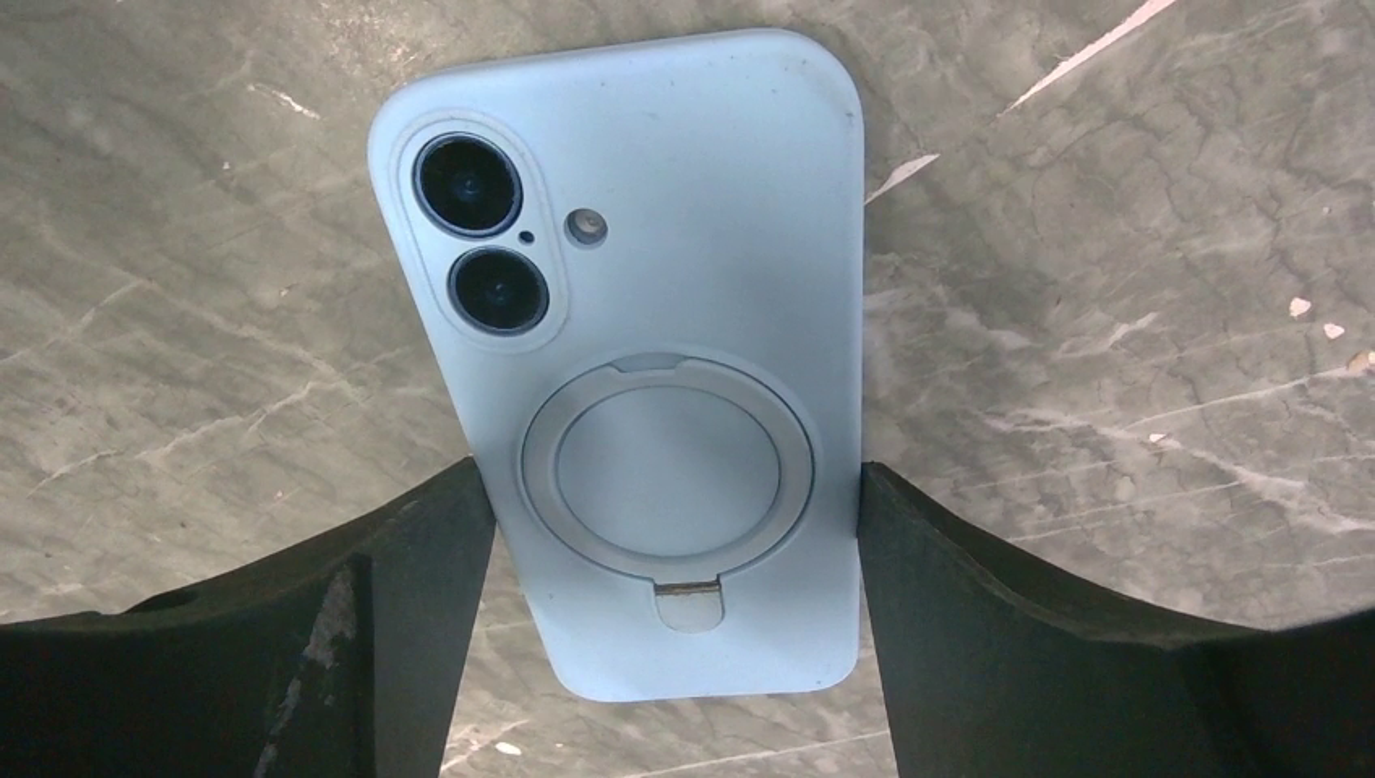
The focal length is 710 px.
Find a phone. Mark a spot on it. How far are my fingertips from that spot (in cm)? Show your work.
Where the fingertips would meet: pixel (673, 474), depth ≈ 14.9 cm
Phone: pixel (618, 185), depth ≈ 10.9 cm
Ahead = object depth - fingertip depth = 10.9 - 14.9 = -4.0 cm
Right of the fingertips ≈ -0.7 cm
Down from the fingertips ≈ -5.0 cm
Total distance = sqrt(ahead^2 + right^2 + down^2) = sqrt((-4.0)^2 + (-0.7)^2 + (-5.0)^2) = 6.4 cm
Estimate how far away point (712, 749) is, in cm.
21.3
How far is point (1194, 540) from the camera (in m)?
0.169
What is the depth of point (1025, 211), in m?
0.123
